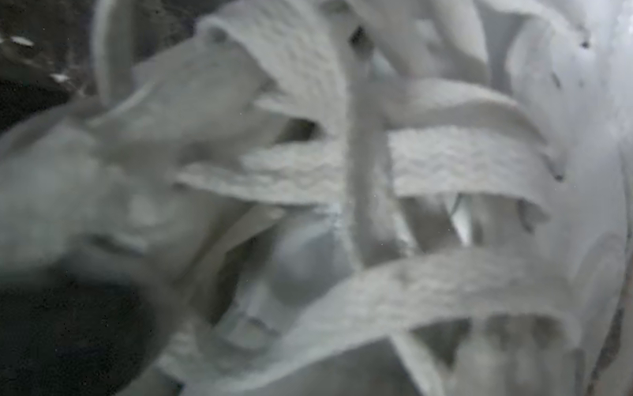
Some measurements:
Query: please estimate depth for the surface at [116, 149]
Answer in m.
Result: 0.066 meters
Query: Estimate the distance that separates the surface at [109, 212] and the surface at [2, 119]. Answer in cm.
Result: 3.7 centimeters
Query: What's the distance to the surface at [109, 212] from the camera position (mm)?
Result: 67 millimeters
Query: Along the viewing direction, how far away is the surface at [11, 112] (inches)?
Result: 3.7 inches
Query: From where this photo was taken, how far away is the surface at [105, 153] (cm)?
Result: 6.6 centimeters
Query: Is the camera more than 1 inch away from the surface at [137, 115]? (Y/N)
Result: Y
